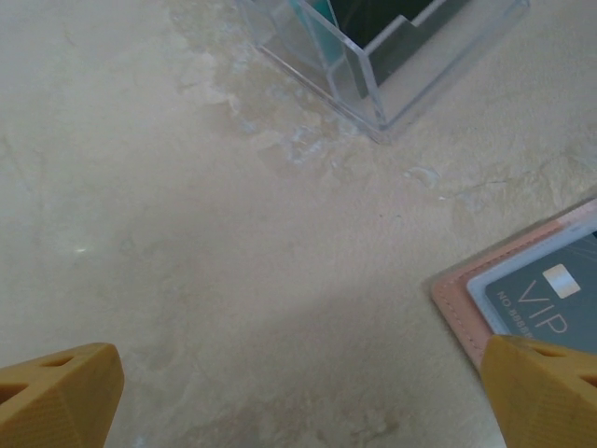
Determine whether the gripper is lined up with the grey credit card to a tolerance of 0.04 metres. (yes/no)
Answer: No.
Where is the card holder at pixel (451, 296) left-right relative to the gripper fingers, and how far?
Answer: Right by 0.06 metres.
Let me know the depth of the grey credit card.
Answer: About 0.13 metres.
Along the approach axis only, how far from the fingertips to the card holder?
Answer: About 0.05 metres.
